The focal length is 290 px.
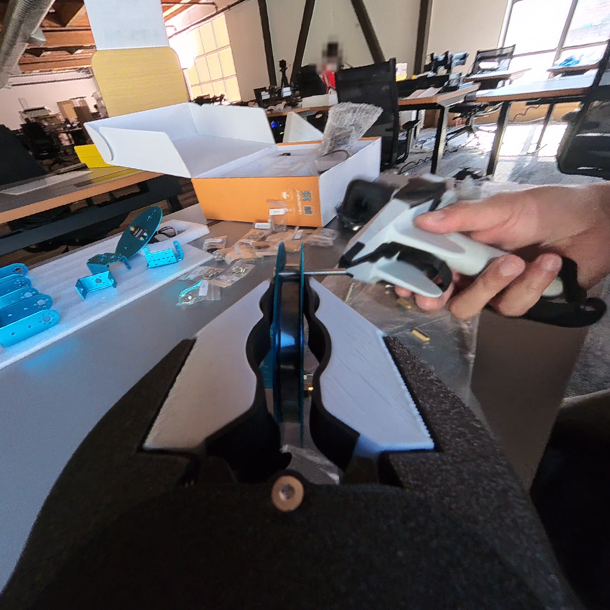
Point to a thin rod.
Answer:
(320, 272)

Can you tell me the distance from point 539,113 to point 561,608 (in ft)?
17.92

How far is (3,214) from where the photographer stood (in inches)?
35.10

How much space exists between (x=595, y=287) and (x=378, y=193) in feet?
5.61

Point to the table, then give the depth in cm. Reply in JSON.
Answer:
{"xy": [60, 428], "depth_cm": 23.9}

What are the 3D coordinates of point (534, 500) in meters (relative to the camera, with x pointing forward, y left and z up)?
(0.320, -0.246, -0.211)

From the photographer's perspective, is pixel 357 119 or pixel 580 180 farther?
pixel 580 180

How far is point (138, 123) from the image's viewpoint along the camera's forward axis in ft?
2.43

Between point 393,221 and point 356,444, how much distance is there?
0.496 ft

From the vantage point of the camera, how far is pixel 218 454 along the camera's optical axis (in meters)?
0.06

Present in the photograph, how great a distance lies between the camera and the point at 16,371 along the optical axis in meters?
0.30

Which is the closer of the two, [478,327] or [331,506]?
[331,506]

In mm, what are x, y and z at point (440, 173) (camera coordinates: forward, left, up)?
(3111, -1422, 1382)

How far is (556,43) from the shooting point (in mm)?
4349

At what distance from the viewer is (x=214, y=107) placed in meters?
0.82

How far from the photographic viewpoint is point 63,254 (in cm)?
55.2

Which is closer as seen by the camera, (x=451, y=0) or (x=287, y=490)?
(x=287, y=490)

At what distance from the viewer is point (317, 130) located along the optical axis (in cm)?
296.0

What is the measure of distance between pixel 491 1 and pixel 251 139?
20.104 ft
